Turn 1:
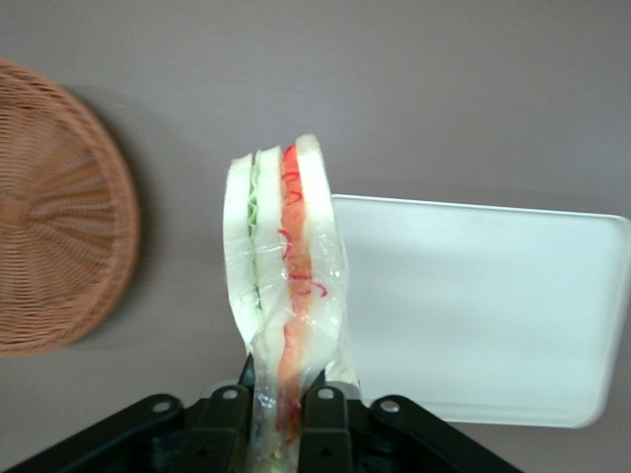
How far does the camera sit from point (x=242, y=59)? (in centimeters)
40.0 cm
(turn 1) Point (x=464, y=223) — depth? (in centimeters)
43.0 cm
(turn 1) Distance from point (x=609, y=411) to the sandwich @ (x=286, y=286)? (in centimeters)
53.6 cm
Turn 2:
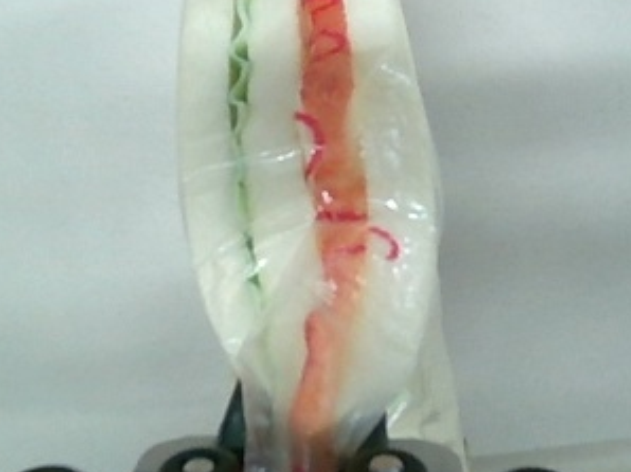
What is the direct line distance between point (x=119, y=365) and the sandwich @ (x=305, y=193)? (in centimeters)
21.0 cm
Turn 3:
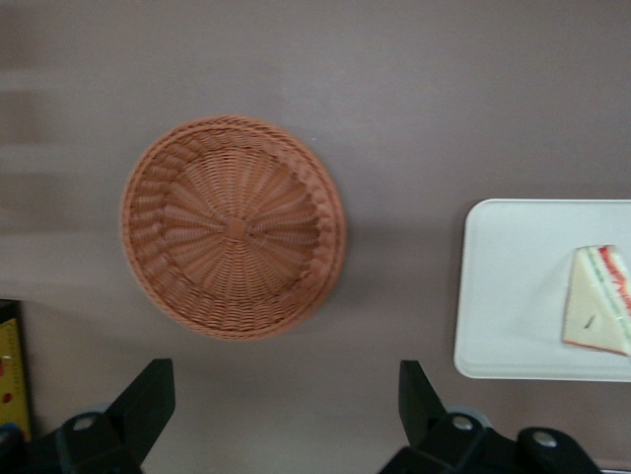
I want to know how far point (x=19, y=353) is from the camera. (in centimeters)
58.9 cm
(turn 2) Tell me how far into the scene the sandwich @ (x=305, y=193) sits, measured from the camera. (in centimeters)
14.5 cm
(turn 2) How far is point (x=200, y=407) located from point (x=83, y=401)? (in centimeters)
4.5 cm
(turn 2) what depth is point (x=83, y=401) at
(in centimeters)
33.8 cm
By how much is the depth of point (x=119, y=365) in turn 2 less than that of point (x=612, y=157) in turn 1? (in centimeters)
8.9 cm
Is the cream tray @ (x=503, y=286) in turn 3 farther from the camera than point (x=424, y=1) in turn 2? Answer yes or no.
Yes
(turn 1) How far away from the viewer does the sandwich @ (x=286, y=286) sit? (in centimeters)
14.1 cm
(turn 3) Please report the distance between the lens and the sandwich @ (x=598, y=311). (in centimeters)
53.7 cm
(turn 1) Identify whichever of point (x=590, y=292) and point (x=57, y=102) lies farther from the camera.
Point (x=590, y=292)
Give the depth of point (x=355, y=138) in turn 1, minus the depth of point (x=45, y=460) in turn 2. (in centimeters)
6.9 cm
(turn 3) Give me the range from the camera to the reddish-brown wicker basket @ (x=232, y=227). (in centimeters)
52.9 cm
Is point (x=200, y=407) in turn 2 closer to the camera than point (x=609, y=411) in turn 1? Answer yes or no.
Yes
